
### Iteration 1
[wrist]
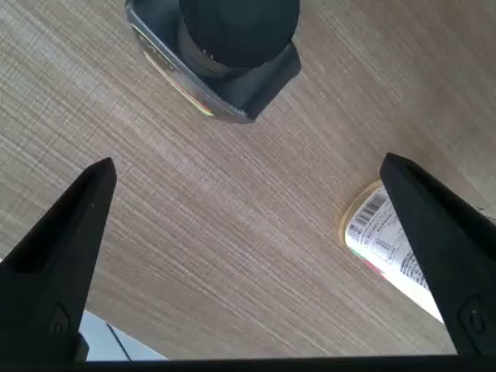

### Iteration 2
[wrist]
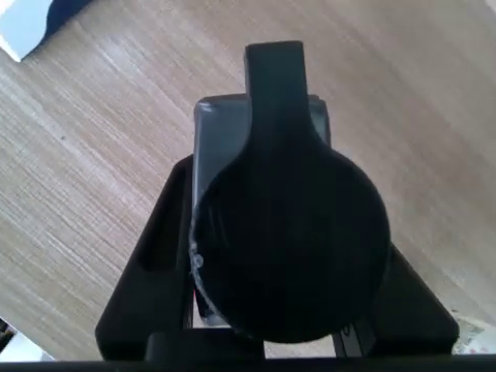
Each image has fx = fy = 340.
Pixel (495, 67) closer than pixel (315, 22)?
no

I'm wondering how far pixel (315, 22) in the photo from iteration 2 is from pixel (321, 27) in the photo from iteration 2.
Best guess: 6 mm.

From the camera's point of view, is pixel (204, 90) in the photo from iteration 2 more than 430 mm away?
no

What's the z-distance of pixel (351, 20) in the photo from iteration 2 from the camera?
I'd say 281 mm.

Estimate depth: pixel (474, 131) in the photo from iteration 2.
About 309 mm.

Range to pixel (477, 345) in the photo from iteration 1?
Approximately 84 mm.

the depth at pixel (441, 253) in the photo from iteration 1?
Roughly 95 mm.

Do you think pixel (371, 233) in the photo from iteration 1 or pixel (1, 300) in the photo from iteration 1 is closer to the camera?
Closer: pixel (1, 300) in the photo from iteration 1

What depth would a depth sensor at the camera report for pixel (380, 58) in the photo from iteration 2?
287 mm or so.

